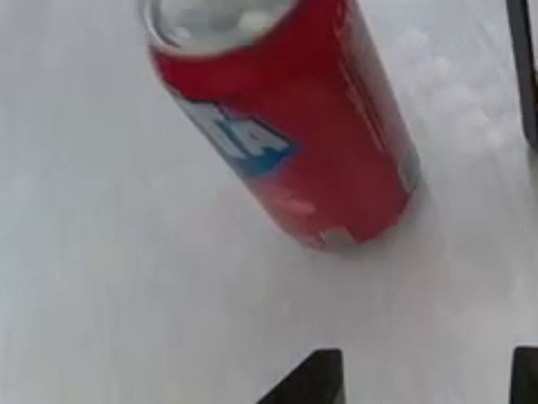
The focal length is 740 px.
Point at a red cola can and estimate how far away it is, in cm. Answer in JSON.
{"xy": [263, 55], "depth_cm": 19.9}
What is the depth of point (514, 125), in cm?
31.1
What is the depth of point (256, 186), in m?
0.253
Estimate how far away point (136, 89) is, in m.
0.383
